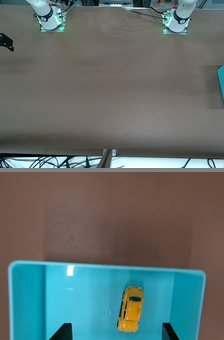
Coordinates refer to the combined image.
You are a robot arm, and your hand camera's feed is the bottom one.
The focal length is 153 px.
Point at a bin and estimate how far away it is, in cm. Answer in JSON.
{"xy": [27, 306], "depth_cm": 26.6}
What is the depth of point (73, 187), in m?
0.309
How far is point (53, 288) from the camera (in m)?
0.323
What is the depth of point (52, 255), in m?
0.316
